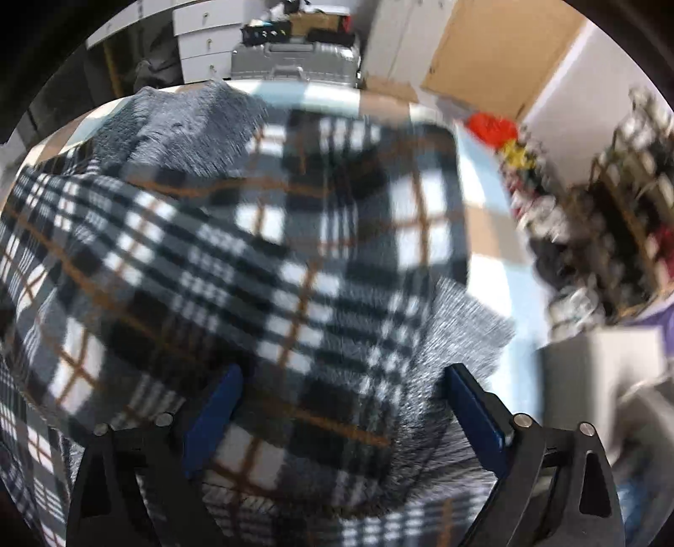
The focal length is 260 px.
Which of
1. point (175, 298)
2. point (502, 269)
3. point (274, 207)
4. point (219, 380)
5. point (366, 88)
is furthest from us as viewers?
point (366, 88)

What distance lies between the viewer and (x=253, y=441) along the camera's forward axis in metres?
0.092

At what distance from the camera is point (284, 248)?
5.20 inches

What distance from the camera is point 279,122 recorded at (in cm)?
16.9

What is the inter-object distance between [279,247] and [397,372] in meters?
0.085

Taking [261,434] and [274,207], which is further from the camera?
[274,207]

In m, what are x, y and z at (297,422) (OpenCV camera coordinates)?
(-0.020, 0.055, 0.099)

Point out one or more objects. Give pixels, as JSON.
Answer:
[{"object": "plaid garment", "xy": [261, 261]}]

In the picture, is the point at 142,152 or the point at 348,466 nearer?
the point at 348,466

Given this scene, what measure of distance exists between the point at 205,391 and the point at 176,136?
19.0 cm

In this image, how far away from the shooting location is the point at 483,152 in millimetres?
246

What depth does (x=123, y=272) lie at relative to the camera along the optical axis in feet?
0.324

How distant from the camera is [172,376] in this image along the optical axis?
3.65 inches

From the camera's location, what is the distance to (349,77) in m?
0.682

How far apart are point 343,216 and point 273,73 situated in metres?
0.925

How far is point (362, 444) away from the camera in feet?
0.315

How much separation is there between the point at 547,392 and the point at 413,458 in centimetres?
13.4

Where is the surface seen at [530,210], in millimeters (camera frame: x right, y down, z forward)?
(726, -318, 795)
